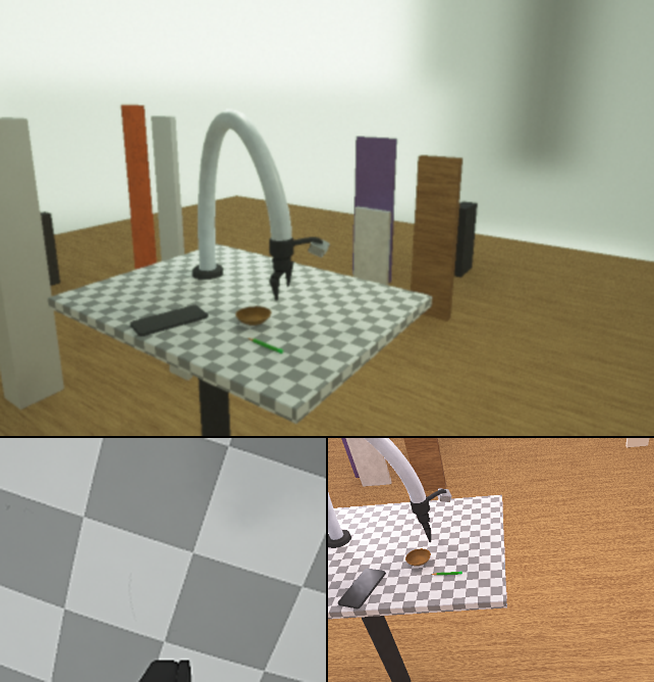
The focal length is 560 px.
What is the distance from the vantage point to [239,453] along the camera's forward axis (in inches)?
6.15

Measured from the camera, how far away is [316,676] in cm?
18.7

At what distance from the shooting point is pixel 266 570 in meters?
0.171

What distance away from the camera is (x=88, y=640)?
0.196 m

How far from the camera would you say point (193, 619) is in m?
0.184

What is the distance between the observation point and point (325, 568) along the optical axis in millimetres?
168

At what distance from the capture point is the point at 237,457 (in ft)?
0.515
